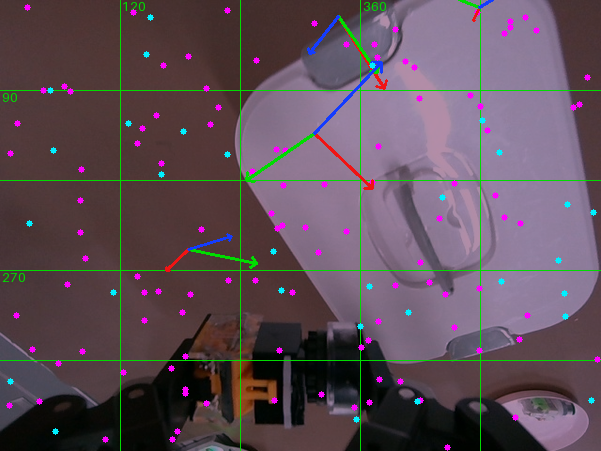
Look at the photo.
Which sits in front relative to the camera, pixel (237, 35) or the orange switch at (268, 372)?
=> Pretty sure it's the orange switch at (268, 372).
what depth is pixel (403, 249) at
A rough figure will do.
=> 32 cm, roughly.
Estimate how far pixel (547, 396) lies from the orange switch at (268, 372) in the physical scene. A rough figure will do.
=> Close to 69 cm.
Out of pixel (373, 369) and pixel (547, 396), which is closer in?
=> Pixel (373, 369) is closer.
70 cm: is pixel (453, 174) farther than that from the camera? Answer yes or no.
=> No
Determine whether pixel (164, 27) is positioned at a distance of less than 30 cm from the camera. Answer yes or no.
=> No
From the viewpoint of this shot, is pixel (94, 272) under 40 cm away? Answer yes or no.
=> No
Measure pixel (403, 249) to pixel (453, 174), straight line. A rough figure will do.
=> Close to 8 cm.
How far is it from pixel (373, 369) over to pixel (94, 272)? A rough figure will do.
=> I get 57 cm.
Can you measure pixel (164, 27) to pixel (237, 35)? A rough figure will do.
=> They're about 8 cm apart.
